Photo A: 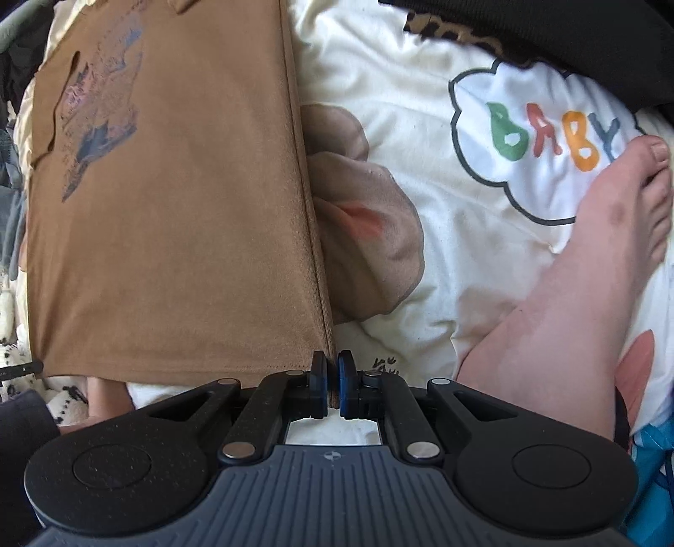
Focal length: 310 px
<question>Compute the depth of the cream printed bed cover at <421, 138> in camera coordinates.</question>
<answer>It's about 6.7 inches away.</answer>
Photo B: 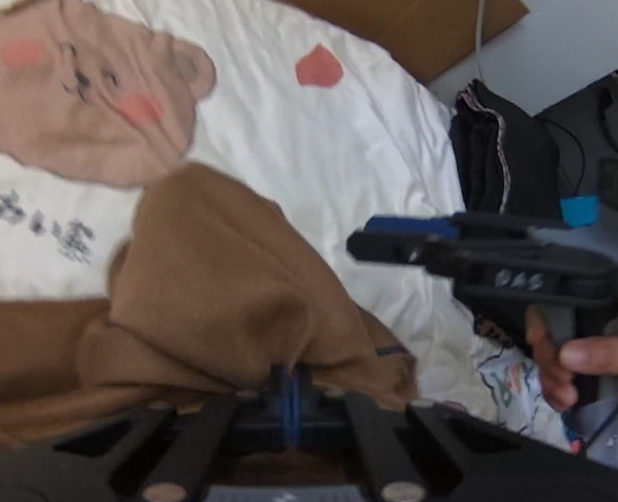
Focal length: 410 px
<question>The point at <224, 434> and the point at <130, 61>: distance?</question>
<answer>They're about 12.0 inches apart.</answer>
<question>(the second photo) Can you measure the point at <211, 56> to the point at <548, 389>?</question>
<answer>Straight line: 14.9 inches.</answer>
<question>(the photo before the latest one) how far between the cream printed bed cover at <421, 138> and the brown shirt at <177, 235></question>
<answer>Roughly 6.6 inches in a straight line.</answer>
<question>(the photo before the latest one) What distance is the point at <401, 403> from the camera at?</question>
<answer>Depth: 3.0 inches.</answer>
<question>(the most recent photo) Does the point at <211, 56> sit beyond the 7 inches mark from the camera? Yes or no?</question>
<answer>Yes.</answer>
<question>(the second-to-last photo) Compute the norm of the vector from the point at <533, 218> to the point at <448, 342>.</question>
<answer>Best guess: 3.8 inches.</answer>
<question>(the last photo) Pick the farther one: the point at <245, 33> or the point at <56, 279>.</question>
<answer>The point at <245, 33> is deeper.</answer>
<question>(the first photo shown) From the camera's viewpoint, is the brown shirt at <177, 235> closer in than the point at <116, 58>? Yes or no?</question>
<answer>Yes.</answer>
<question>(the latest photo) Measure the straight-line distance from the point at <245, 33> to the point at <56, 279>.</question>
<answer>About 12.2 inches.</answer>
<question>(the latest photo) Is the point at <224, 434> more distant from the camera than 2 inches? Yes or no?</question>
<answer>Yes.</answer>
